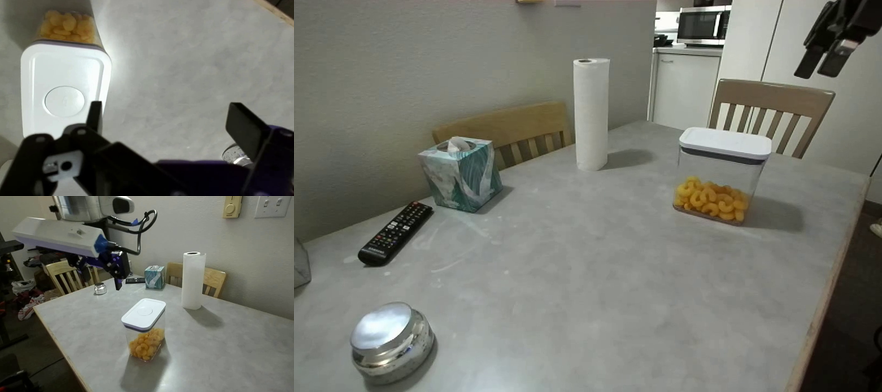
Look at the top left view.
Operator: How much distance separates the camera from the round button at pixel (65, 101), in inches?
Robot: 11.6
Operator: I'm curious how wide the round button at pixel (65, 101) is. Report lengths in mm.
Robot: 49
